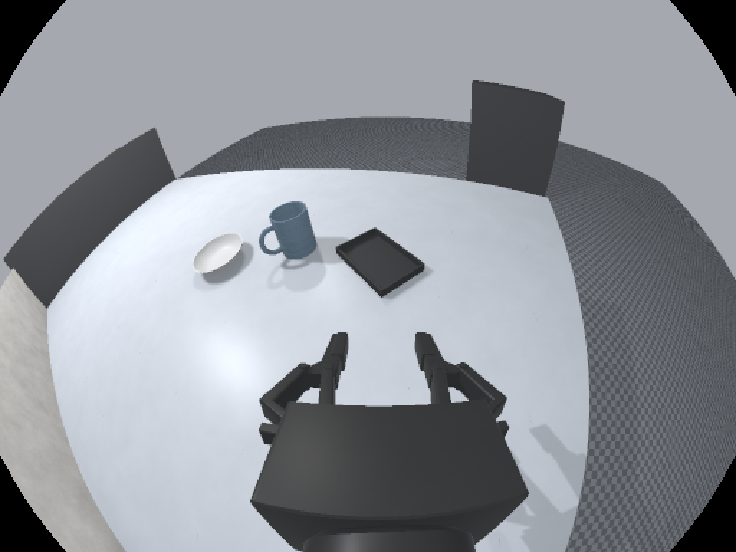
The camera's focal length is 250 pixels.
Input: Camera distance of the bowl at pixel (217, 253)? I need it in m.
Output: 0.512 m
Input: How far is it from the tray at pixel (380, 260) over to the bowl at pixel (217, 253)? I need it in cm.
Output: 37.3 cm
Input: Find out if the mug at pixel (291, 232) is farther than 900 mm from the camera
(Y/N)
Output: N
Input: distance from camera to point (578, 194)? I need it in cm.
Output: 178.7 cm
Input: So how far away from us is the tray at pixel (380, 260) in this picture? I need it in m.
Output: 0.438 m
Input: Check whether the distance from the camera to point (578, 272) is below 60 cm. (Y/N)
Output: N
